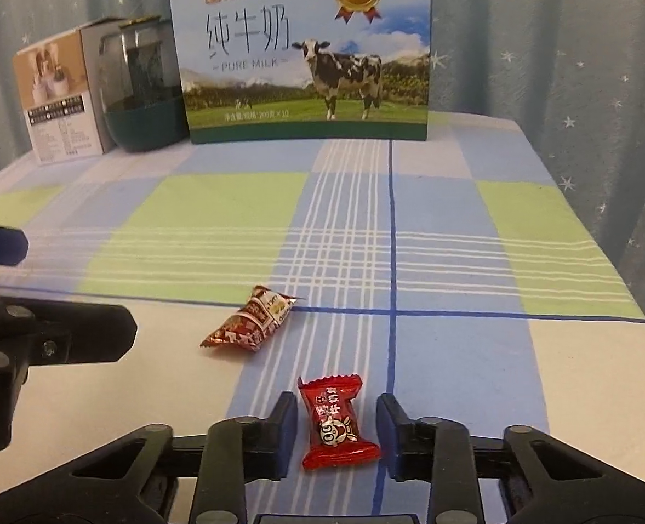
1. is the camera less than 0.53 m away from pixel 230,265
yes
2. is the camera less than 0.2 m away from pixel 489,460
yes
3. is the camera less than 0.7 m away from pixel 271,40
yes
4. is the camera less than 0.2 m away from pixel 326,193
no
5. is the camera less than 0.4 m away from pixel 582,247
yes
